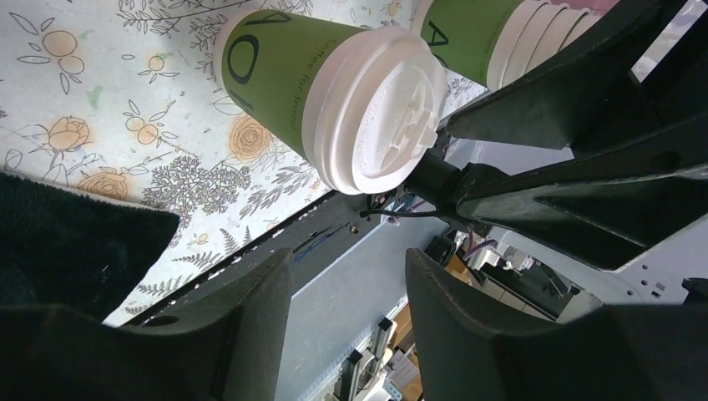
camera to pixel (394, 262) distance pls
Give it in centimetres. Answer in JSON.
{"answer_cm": 70.8}

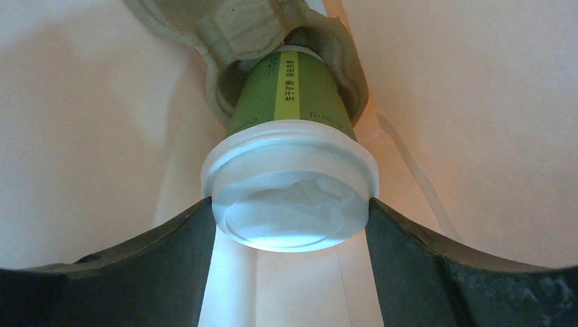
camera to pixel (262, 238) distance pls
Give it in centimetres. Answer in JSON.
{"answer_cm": 14.2}

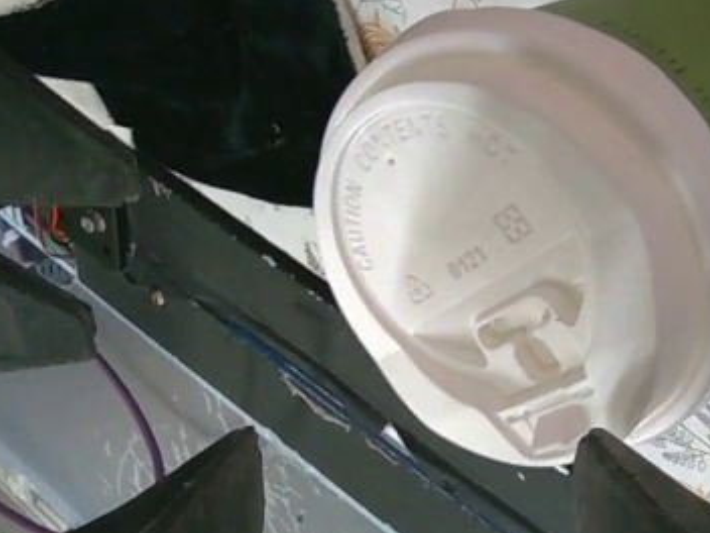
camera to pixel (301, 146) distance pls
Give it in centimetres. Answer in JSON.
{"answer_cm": 33.1}

